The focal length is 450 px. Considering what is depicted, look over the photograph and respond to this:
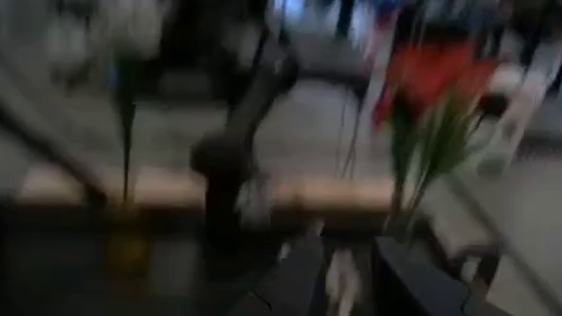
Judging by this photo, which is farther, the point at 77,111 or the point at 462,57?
the point at 77,111

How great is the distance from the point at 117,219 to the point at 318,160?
7.191ft

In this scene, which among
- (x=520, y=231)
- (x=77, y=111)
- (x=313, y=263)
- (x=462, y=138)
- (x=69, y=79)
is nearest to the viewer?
(x=313, y=263)

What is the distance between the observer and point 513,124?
9.313 ft

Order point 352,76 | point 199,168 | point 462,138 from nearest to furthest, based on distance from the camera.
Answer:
1. point 462,138
2. point 199,168
3. point 352,76

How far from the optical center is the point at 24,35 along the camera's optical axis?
4.540 m

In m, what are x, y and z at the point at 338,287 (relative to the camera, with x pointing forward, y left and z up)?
(0.617, -0.081, -0.182)

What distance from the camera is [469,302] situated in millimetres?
68

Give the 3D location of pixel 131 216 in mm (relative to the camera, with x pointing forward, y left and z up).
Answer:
(744, 243, -96)

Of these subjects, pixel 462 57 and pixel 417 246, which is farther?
pixel 417 246

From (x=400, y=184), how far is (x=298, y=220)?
0.226 meters

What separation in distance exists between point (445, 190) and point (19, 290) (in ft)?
8.170

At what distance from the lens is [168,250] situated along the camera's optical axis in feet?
2.272

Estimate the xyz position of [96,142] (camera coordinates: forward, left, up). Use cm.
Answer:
(279.5, 111.3, 9.2)

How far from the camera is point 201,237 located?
2.396 ft

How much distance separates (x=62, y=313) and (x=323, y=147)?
8.402 feet

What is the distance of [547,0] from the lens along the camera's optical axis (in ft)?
13.683

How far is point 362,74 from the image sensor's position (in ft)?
3.889

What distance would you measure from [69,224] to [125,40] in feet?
1.147

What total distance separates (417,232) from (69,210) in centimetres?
59.2

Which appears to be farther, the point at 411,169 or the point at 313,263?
the point at 411,169

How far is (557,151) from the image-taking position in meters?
3.383

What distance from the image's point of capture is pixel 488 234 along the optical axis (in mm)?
2310
